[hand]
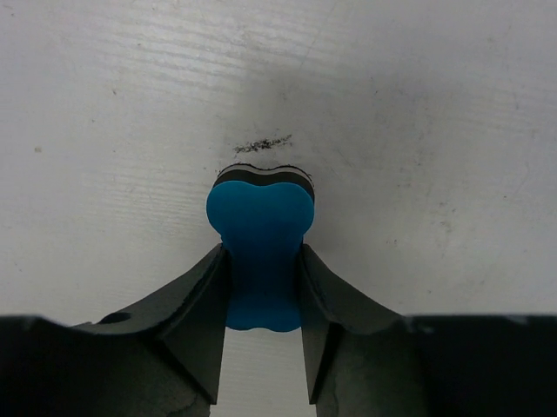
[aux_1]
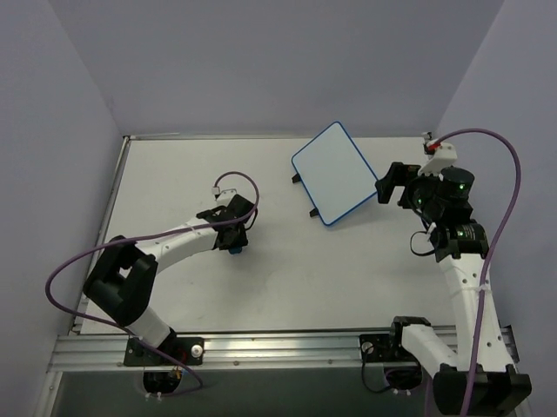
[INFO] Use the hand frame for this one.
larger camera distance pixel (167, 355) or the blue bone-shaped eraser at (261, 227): The blue bone-shaped eraser at (261, 227)
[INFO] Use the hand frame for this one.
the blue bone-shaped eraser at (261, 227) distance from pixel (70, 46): 0.12m
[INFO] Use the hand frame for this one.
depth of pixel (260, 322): 0.15m
